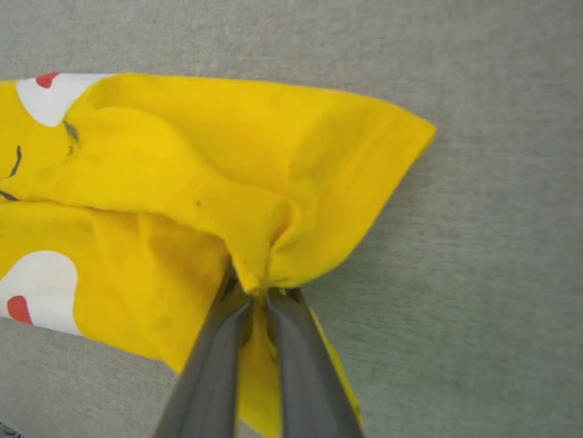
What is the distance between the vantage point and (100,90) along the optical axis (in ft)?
0.47

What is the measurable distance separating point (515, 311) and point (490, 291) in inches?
0.43

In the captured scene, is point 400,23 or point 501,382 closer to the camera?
point 501,382

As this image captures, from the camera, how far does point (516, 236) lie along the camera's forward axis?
119mm

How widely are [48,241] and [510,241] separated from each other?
22.0cm

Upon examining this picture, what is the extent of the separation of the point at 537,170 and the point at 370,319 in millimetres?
85

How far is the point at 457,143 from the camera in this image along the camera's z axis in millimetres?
126

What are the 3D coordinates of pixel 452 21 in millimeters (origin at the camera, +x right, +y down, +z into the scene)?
(69, -85, 134)

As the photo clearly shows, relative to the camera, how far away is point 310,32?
5.70 inches

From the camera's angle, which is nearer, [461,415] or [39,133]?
[461,415]

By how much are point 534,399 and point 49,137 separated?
253 mm

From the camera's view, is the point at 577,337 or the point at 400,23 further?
the point at 400,23

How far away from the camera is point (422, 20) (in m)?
0.14

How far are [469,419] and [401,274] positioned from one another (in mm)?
58

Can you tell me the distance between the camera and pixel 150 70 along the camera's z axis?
0.518 feet

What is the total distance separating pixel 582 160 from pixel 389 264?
0.08 metres

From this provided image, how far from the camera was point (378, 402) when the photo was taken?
123 mm

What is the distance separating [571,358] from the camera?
0.11 meters

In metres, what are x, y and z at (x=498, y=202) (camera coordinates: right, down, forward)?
(0.078, -0.006, 0.121)

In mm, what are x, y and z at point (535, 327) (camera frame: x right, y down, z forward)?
(88, 39, 115)

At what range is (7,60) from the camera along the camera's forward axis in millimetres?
187
